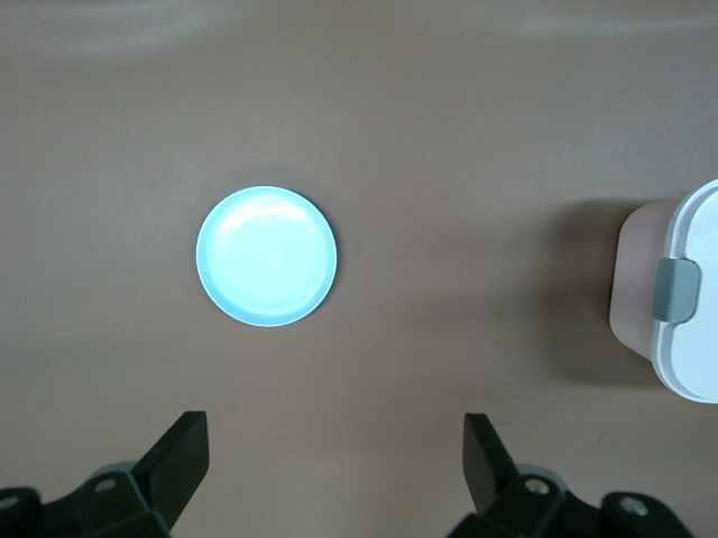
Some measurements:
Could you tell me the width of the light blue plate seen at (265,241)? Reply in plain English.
Measured across, the light blue plate seen at (265,241) comes to 18.6 centimetres.
